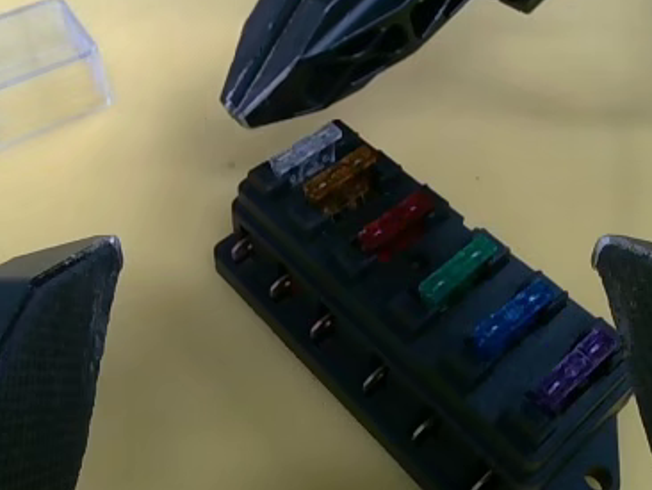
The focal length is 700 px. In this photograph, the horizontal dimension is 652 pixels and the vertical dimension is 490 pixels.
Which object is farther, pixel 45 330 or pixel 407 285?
pixel 407 285

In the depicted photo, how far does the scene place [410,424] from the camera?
0.15 meters

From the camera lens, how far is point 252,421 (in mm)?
163

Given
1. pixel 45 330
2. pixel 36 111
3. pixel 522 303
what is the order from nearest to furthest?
pixel 45 330
pixel 522 303
pixel 36 111

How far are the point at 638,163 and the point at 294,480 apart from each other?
13.6cm

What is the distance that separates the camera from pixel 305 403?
16.7 centimetres

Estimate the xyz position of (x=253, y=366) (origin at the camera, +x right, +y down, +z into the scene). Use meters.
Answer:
(-0.018, 0.029, 0.172)

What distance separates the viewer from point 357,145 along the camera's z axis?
0.17 m

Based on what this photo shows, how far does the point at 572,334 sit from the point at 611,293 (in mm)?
46

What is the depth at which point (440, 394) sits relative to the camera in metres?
0.14

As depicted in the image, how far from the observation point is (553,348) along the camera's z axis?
145 millimetres

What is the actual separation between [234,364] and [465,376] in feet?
0.19

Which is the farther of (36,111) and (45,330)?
(36,111)

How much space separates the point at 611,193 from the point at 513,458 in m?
0.10

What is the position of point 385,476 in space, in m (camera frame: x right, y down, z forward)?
(0.013, 0.050, 0.156)

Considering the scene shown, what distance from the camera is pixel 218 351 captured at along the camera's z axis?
174 millimetres

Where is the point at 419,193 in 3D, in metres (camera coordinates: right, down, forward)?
(0.021, -0.012, 0.162)

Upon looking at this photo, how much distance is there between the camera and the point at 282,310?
0.554ft

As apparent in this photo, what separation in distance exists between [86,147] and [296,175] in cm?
8.3

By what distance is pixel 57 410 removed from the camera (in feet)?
0.26

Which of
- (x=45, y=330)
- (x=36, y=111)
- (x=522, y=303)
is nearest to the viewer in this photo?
(x=45, y=330)
